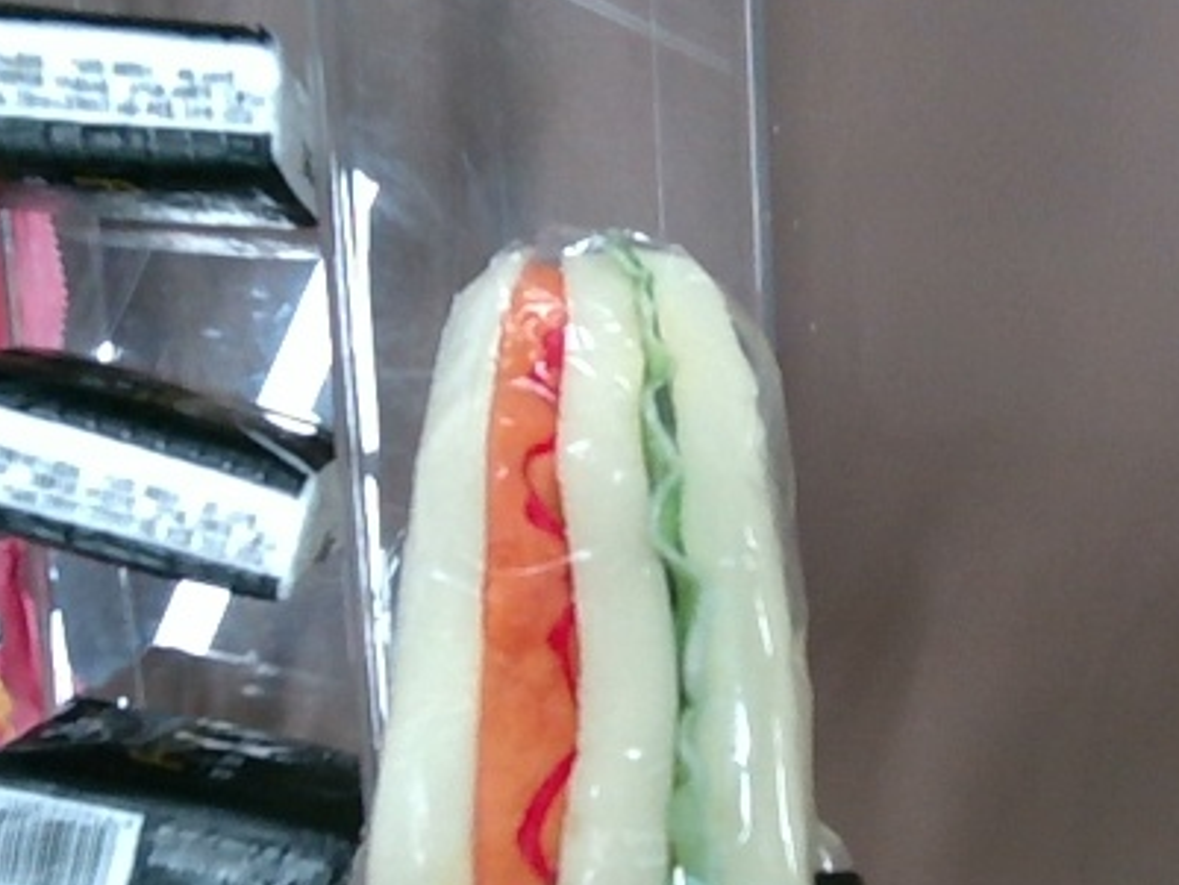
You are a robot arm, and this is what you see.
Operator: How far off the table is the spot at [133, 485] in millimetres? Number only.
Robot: 139
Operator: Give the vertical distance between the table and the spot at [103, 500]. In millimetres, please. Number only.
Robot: 139
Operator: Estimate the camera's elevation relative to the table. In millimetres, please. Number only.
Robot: 351
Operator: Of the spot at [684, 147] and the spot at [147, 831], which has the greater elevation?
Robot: spot at [147, 831]
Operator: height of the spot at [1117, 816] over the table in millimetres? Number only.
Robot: 0
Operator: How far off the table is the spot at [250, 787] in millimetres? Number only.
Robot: 128
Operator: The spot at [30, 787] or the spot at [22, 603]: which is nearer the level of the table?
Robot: spot at [22, 603]
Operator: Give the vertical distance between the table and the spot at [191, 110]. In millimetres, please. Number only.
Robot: 139
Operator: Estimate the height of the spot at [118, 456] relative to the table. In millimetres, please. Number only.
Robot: 139
